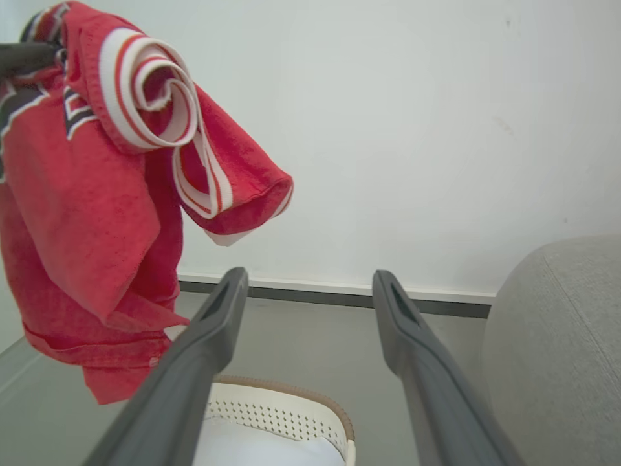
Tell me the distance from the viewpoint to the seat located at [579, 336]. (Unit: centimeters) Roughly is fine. It's 28 cm away.
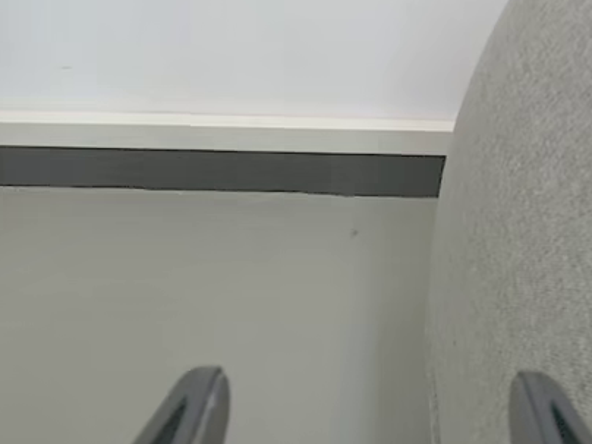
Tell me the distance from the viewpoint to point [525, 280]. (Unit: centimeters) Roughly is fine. It's 18 cm away.
